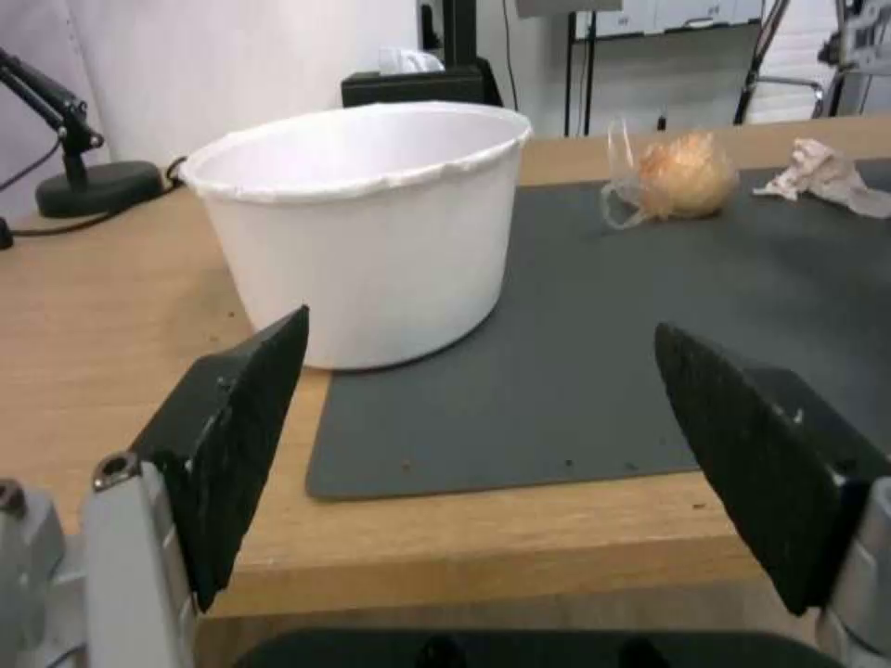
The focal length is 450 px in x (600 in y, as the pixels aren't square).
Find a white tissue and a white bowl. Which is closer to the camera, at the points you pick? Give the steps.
White tissue: pixel (821, 173), depth ≈ 46.9 cm
White bowl: pixel (367, 214), depth ≈ 22.0 cm
Compare the depths: 22.0 < 46.9
Answer: white bowl
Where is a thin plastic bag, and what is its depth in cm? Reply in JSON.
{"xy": [685, 177], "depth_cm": 42.2}
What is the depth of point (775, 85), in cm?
208.9
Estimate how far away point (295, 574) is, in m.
0.19
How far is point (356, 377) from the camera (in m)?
0.27
